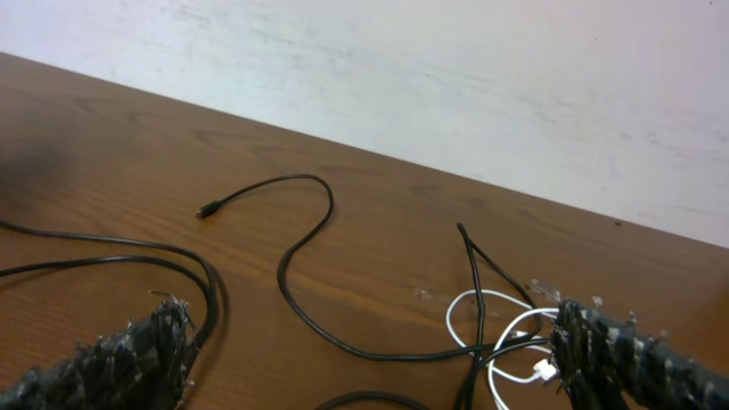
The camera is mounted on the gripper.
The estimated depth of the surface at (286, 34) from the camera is 54.8 cm.
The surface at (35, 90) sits 55.2 cm from the camera.
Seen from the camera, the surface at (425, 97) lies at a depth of 55.3 cm.
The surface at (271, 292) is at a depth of 31.6 cm.
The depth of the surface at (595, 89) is 50.9 cm.
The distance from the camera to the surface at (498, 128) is 55.5 cm.
